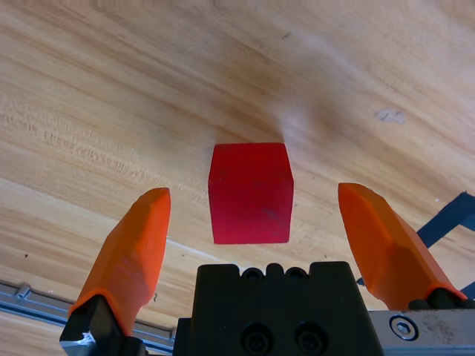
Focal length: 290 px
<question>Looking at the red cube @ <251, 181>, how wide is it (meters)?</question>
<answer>approx. 0.038 meters</answer>
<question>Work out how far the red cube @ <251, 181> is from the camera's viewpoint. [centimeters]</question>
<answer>approx. 13.1 centimeters</answer>
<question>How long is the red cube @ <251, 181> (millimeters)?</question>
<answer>approx. 55 millimeters</answer>
